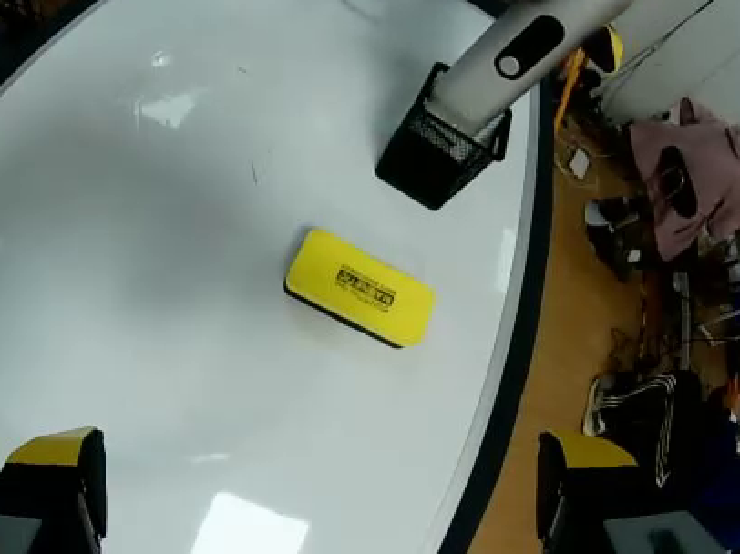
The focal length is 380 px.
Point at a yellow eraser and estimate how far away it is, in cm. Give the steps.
Pixel: (334, 276)
Edge pixels: (295, 255), (425, 325)
Apparent span = √((425 - 295)² + (325 - 255)²) = 148 px
Real span ≈ 10.9 cm
Depth = focal length · real span / apparent span = 380 · 10.9 / 148 = 28.0 cm
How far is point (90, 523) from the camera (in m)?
0.06
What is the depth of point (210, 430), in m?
0.24
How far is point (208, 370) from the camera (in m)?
0.26
